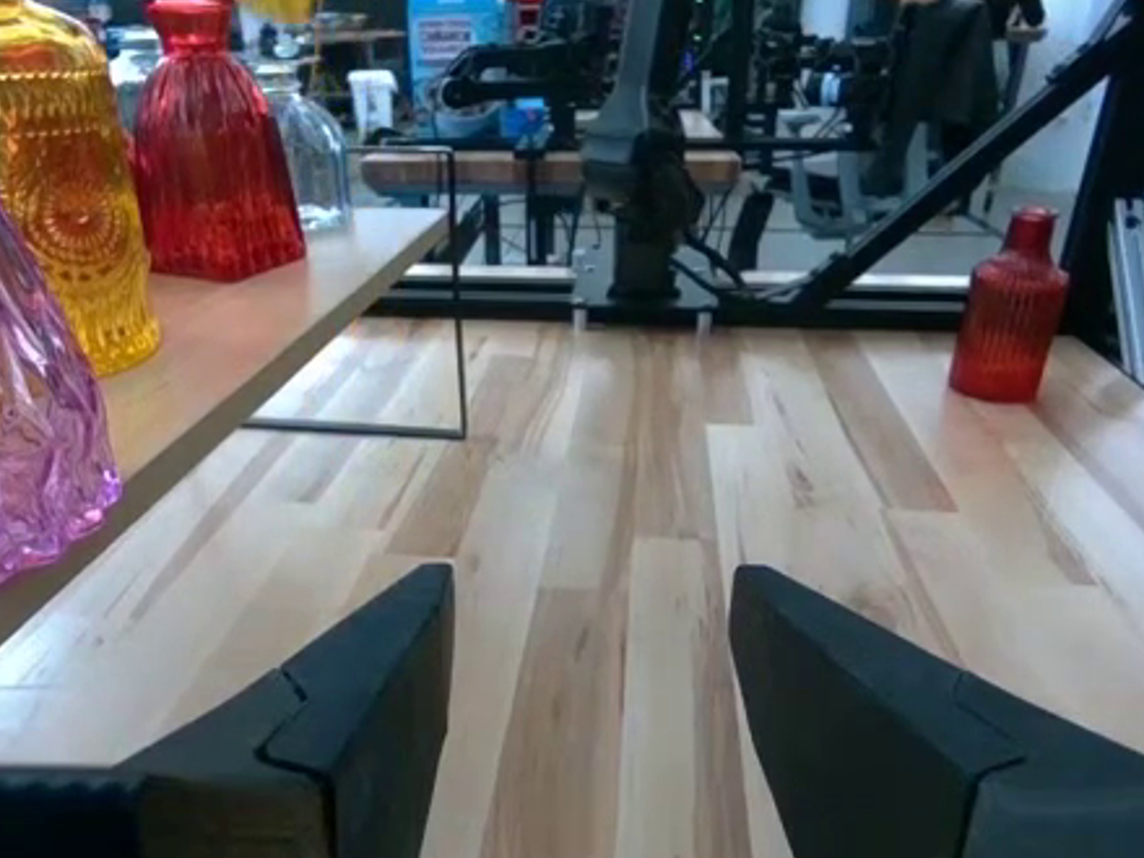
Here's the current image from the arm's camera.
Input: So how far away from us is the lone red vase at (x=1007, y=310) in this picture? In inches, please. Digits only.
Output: 22.2
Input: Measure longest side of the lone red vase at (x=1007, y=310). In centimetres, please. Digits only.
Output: 13.2
